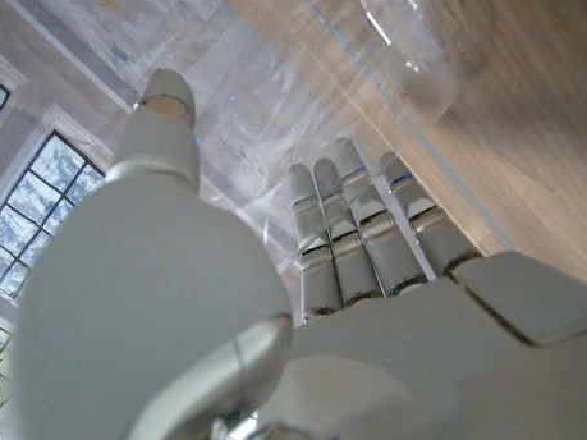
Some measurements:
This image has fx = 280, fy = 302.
Can you tell if the point at (60,91) is closer to the camera than the point at (461,55)?
no
Can you tell if the point at (518,23) is closer to the camera than the point at (69,131)?
yes
Can you tell if the point at (569,114) is closer to the camera than the point at (35,59)?
yes
Give me the range from the camera to the point at (30,123). Give it in millimetres. Digits only.
457
what is distance between the point at (35,59) and the point at (60,91)
Give it in millimetres. Digits only.
44
